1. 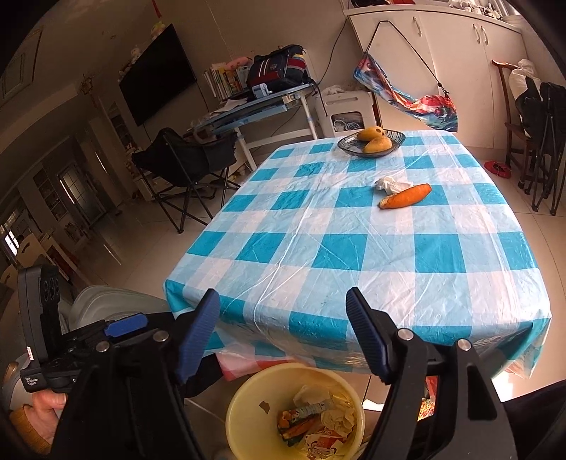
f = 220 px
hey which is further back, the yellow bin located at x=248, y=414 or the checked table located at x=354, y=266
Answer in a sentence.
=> My answer is the yellow bin.
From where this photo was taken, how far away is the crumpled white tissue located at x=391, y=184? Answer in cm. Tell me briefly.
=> 26.6 centimeters, roughly.
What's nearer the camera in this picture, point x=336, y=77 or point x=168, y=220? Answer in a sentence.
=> Point x=336, y=77 is closer.
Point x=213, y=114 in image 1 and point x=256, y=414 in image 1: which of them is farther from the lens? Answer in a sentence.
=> That's point x=213, y=114 in image 1.
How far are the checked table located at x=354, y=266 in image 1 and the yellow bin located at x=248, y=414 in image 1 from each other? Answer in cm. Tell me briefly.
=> Somewhere around 33.2 centimeters.
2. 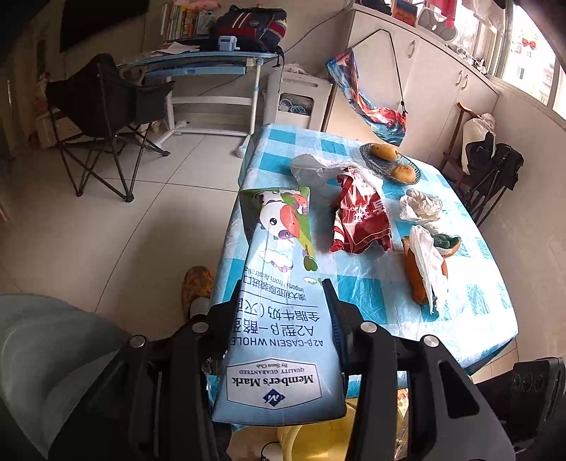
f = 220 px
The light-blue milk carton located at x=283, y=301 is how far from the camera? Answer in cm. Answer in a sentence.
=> The depth is 7.9 centimeters.
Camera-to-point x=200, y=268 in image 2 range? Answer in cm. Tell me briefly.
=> Looks like 57.8 centimeters.
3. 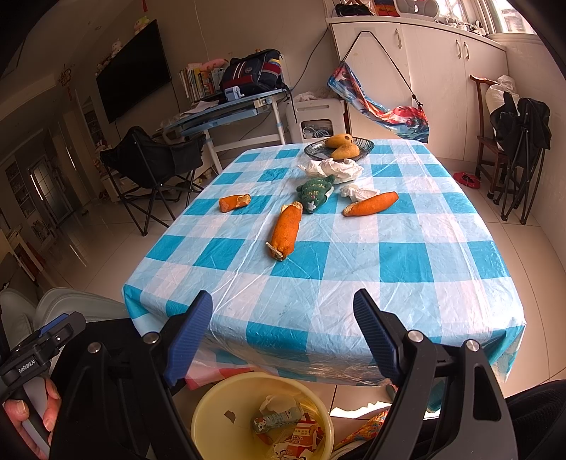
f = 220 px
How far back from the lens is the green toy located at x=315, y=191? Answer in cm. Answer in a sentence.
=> Its depth is about 28.8 centimeters.
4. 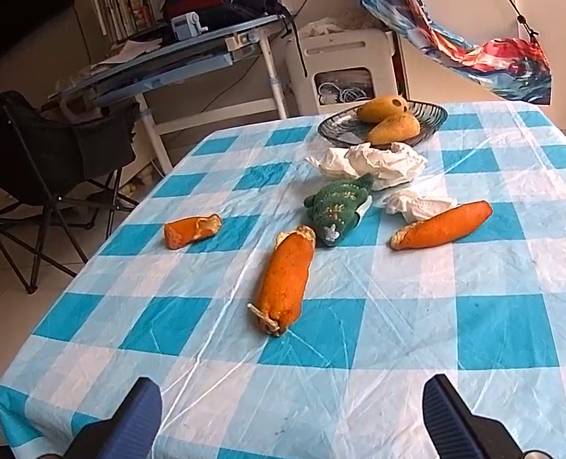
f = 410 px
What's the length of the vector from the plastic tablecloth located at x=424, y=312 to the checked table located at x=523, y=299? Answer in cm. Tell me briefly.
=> approx 6.1 centimeters
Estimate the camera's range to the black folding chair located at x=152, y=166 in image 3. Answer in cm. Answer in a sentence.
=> The black folding chair located at x=152, y=166 in image 3 sits about 91.6 centimeters away.
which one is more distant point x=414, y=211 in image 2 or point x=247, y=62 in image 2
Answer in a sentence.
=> It's point x=247, y=62 in image 2.
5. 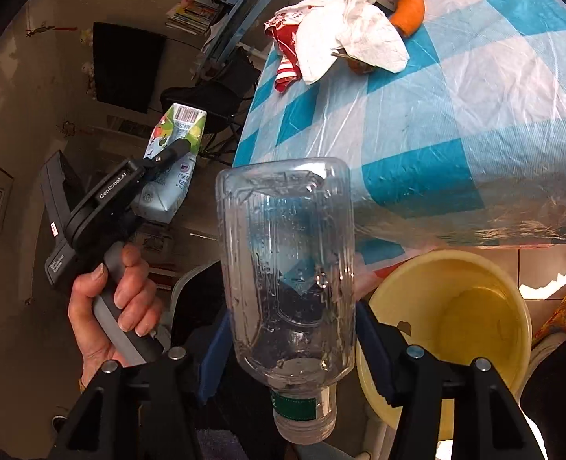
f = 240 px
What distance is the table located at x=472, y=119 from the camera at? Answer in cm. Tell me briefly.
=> Roughly 6.5 centimeters.
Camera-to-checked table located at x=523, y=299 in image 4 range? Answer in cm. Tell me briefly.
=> Depth: 20.1 centimeters.
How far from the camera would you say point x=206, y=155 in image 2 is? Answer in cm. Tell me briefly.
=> Approximately 111.9 centimeters.
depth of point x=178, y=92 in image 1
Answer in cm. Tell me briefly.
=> 154.5 centimeters, roughly.
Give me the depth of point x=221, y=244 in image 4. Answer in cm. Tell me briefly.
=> About 33.9 centimeters.
